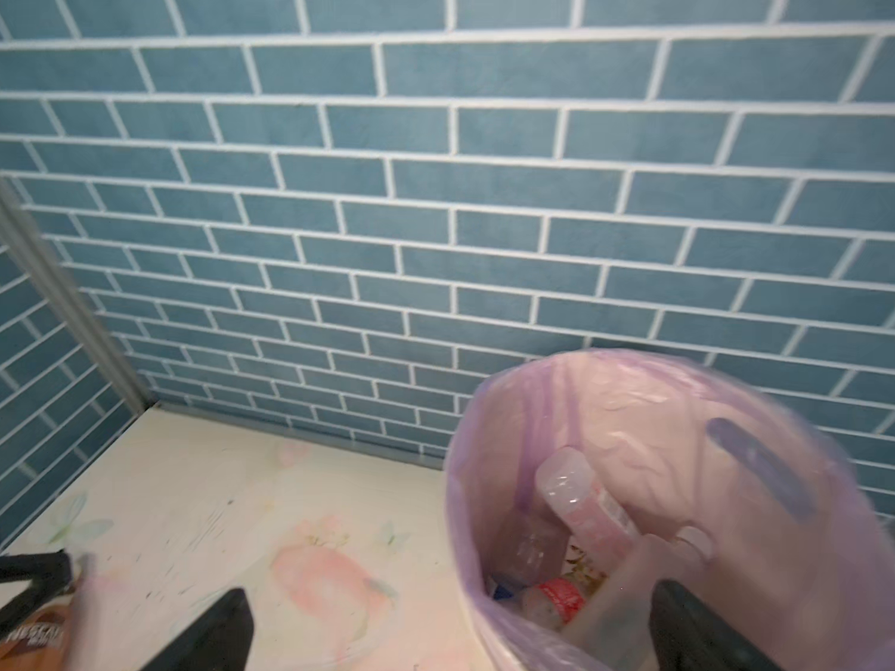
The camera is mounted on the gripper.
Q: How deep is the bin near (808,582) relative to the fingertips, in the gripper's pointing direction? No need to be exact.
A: Approx. 13cm.
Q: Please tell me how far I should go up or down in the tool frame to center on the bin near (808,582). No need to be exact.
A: The up/down offset of the bin near (808,582) from the tool axis, in the end effector's frame, is 16cm down.
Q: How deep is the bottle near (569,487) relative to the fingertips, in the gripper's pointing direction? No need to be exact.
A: Approx. 24cm.
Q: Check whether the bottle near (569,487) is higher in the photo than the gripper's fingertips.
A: Yes.
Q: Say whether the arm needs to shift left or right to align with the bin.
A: Right.
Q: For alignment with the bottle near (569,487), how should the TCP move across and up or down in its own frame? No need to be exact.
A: It's 12cm right and 18cm down in the gripper's frame.
